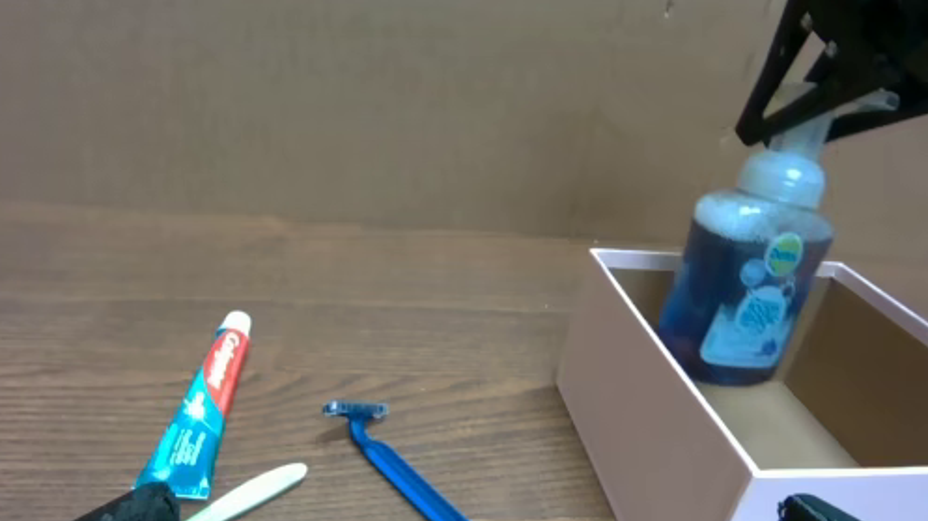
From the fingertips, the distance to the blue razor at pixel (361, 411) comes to 26.7 centimeters.
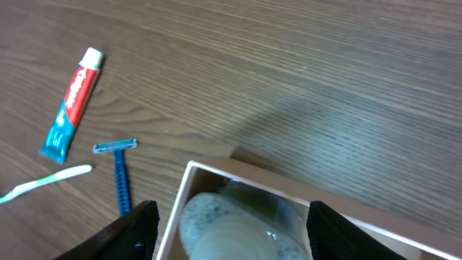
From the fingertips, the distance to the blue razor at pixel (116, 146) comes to 21.7 centimeters.
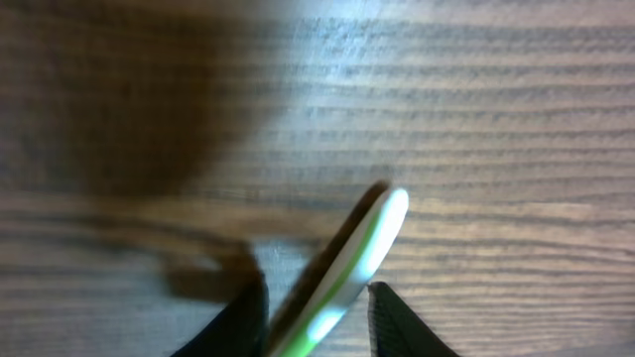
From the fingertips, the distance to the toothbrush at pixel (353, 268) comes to 1.4 centimeters.
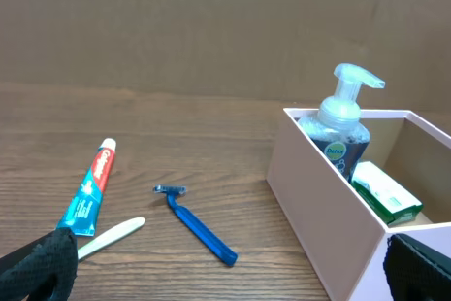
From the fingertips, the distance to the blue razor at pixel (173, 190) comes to 26.7 centimeters.
